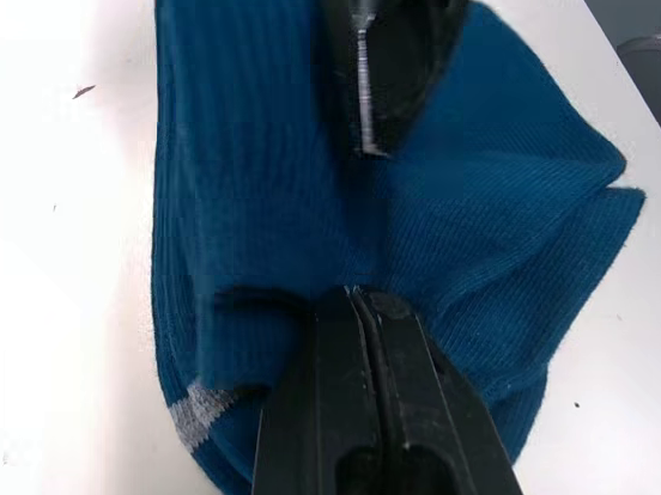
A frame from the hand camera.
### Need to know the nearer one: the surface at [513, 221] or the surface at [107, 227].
The surface at [513, 221] is closer to the camera.

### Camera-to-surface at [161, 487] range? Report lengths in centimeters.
Around 9 centimeters.

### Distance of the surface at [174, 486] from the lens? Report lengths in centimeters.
The depth is 9 centimeters.

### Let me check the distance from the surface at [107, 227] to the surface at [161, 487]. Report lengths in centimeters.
My estimate is 7 centimeters.

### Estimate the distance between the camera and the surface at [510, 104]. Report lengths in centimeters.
Its depth is about 12 centimeters.

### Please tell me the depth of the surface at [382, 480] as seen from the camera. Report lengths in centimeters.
About 6 centimeters from the camera.

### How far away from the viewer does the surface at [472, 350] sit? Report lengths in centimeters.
It's about 9 centimeters away.

